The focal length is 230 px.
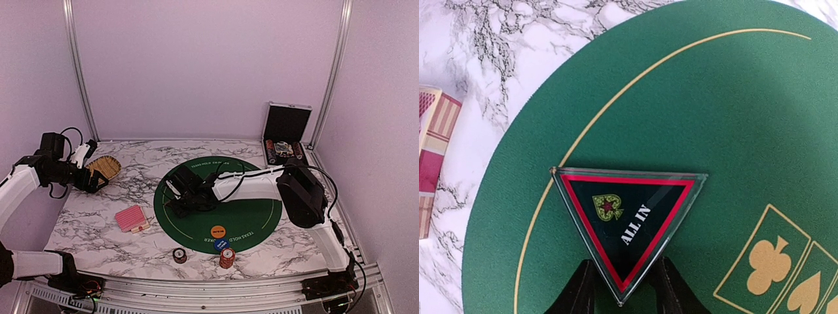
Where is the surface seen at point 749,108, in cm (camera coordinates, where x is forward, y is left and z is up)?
(11.0, -7.0, 2.6)

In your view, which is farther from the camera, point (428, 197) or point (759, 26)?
point (759, 26)

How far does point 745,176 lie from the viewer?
103 mm

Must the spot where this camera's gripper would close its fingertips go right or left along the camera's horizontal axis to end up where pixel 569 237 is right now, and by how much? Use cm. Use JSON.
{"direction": "left", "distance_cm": 2.6}

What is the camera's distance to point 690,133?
0.351 ft

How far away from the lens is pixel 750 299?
0.295ft

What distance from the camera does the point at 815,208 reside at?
3.87 inches

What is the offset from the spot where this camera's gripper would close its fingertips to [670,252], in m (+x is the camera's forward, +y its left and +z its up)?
(0.003, -0.021, 0.007)

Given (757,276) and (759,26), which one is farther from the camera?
(759,26)

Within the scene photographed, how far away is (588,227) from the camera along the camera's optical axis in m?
0.095

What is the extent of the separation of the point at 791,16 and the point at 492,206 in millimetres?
252

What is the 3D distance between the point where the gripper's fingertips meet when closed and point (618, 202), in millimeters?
32

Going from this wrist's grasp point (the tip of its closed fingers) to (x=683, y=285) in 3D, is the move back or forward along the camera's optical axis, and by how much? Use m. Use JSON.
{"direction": "back", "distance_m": 0.024}

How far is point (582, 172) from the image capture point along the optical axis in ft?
0.326

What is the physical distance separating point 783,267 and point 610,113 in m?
0.127

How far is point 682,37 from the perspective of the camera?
0.118 metres

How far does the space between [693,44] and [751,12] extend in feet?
0.222

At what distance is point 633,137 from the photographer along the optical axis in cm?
10.7

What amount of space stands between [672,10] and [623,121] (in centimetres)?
8.4

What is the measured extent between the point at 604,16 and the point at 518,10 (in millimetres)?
66

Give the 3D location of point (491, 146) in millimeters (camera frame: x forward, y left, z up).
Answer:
(109, 72, 5)

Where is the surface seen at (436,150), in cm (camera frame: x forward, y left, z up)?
(10.0, 10.9, 0.3)

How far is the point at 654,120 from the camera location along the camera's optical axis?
108 mm

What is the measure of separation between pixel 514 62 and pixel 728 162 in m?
0.133
